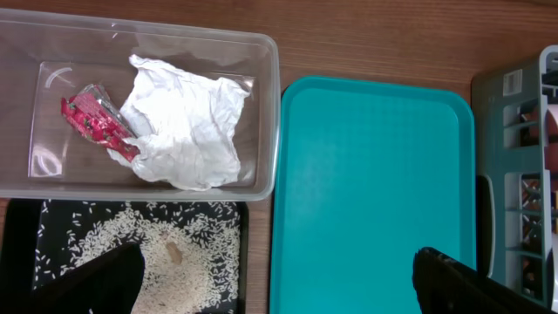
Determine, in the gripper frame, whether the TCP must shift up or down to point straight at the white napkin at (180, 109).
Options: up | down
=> down
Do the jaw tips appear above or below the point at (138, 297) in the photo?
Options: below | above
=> above
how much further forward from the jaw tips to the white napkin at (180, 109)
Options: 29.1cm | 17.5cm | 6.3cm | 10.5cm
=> 29.1cm
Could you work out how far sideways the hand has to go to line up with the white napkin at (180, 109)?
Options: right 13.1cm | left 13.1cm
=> left 13.1cm
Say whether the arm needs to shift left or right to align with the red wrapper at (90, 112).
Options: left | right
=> left
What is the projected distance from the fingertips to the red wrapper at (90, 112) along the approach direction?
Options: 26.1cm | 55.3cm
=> 26.1cm
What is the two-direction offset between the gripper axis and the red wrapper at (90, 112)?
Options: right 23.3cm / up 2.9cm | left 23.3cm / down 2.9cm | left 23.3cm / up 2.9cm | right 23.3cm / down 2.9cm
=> left 23.3cm / down 2.9cm
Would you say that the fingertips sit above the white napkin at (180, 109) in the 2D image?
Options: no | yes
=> no
